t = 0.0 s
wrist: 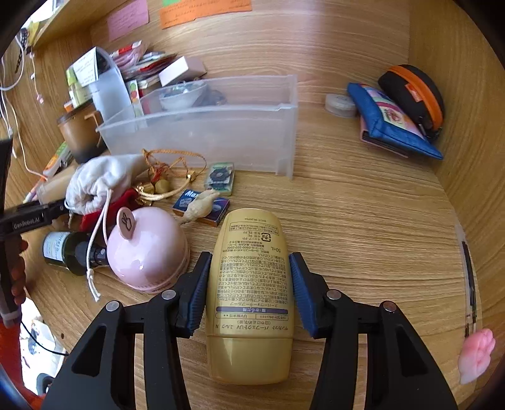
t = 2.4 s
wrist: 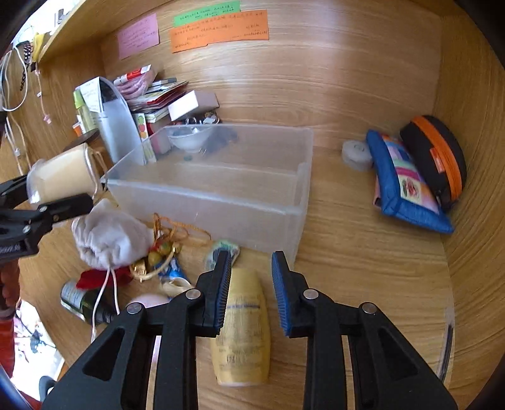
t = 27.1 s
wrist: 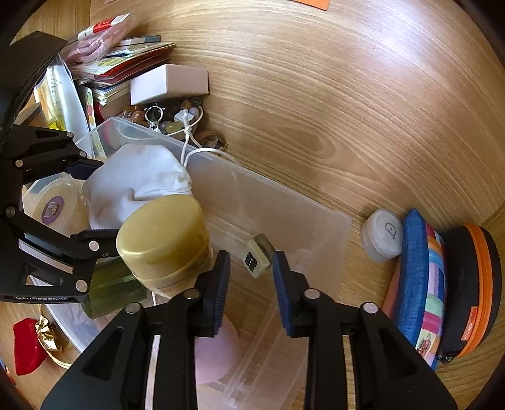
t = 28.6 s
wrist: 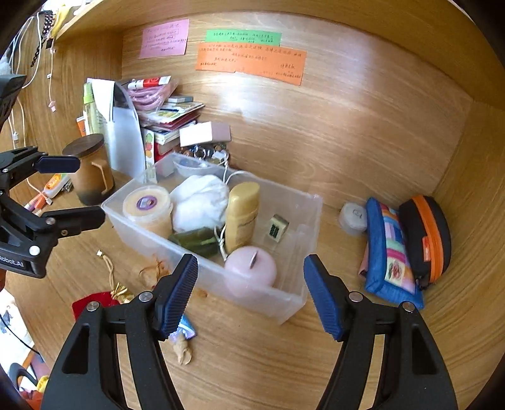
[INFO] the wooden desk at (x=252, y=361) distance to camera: 0.161 metres
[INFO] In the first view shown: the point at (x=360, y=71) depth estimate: 0.263 metres
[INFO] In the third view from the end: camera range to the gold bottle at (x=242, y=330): 0.126 metres
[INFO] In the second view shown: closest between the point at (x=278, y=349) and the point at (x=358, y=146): The point at (x=278, y=349)
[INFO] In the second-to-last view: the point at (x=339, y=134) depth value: 0.184 metres
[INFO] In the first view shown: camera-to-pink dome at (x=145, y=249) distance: 0.105 metres
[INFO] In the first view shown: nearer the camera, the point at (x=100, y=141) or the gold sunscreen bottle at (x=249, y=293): The gold sunscreen bottle at (x=249, y=293)
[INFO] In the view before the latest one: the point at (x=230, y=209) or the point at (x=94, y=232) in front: The point at (x=94, y=232)
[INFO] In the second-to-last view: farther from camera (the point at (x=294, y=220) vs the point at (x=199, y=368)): The point at (x=294, y=220)
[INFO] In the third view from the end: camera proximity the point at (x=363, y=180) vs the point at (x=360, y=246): The point at (x=360, y=246)
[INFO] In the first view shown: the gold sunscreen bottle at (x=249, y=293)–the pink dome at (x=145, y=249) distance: 0.069 metres
